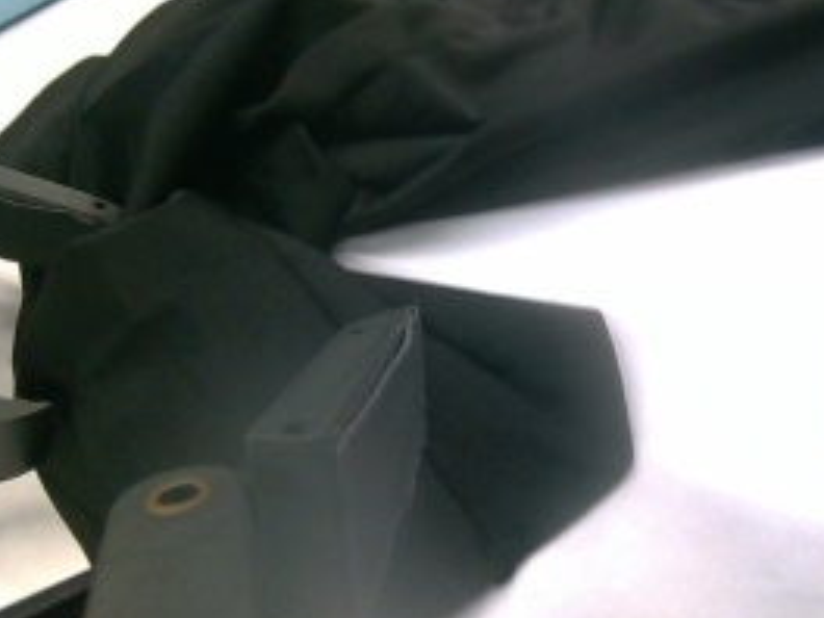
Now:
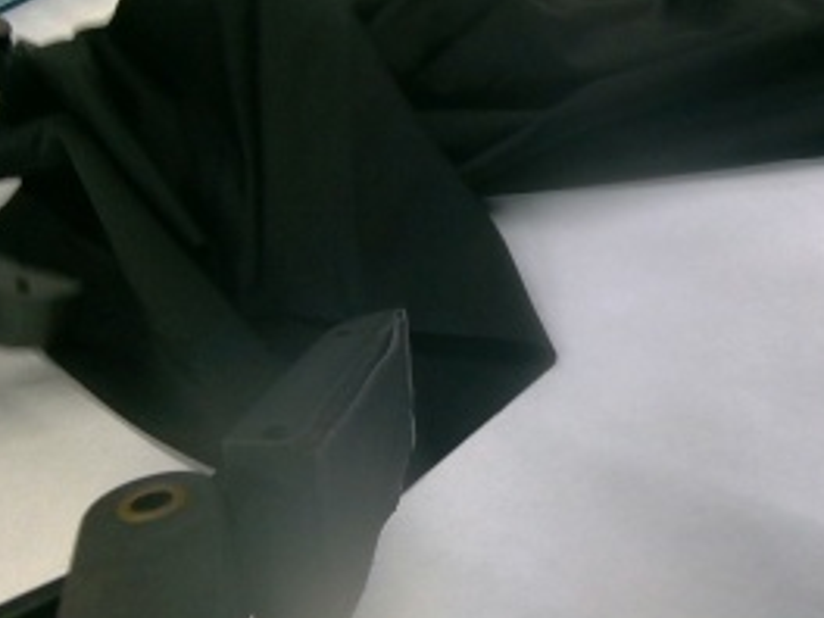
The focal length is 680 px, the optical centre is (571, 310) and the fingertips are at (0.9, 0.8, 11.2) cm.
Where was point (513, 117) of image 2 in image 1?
[439, 142]
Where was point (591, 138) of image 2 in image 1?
[520, 157]
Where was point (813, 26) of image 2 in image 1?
[729, 34]
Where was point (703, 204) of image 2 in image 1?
[635, 213]
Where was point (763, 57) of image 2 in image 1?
[682, 68]
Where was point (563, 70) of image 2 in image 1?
[487, 92]
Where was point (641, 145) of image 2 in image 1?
[570, 160]
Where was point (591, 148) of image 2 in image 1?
[521, 166]
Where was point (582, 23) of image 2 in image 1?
[505, 46]
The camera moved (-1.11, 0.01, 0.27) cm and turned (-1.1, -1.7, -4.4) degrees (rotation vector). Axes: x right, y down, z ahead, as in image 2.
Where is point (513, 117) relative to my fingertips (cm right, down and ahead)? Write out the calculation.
Match in image 1: (439, 142)
Lens distortion: small
Without the rotation = (439, 142) rotated by (1.1, 1.7, 4.4) degrees = (473, 120)
Disparity in x = 473 − 513 = -40 px
Pixels from centre = 473 − 571 = -98 px
Depth = (focal length × move right − pixels from centre × move ahead) / disparity = (680 × (-1.11) − (-98) × 0.27) / (-40) = (-754.8 − (-26.46)) / (-40) = -728.34 / (-40) = 18.2 cm
Right of the camera = (x − centre x) × depth / focal length = (513 − 571) × 18.2 / 680 = -1.6 cm
Down from the camera = (y − centre y) × depth / focal length = (117 − 310) × 18.2 / 680 = -5.2 cm
From the fingertips = (right, down, depth) − fingertips = (-1.6, -5.2, 18.2) − (0.9, 0.8, 11.2) = (-2.5, -6.0, 7.0) cm
Between the fingers? no
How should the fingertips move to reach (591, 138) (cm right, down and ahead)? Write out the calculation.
Match in image 1: (520, 157)
Lens distortion: small
Without the rotation = (520, 157) rotated by (1.1, 1.7, 4.4) degrees = (552, 141)
Disparity in x = 552 − 591 = -39 px
Pixels from centre = 552 − 571 = -19 px
Depth = (focal length × move right − pixels from centre × move ahead) / disparity = (680 × (-1.11) − (-19) × 0.27) / (-39) = (-754.8 − (-5.13)) / (-39) = -749.67 / (-39) = 19.2 cm
Right of the camera = (x − centre x) × depth / focal length = (591 − 571) × 19.2 / 680 = 0.6 cm
Down from the camera = (y − centre y) × depth / focal length = (138 − 310) × 19.2 / 680 = -4.9 cm
From the fingertips = (right, down, depth) − fingertips = (0.6, -4.9, 19.2) − (0.9, 0.8, 11.2) = (-0.3, -5.7, 8.0) cm
Between the fingers? no
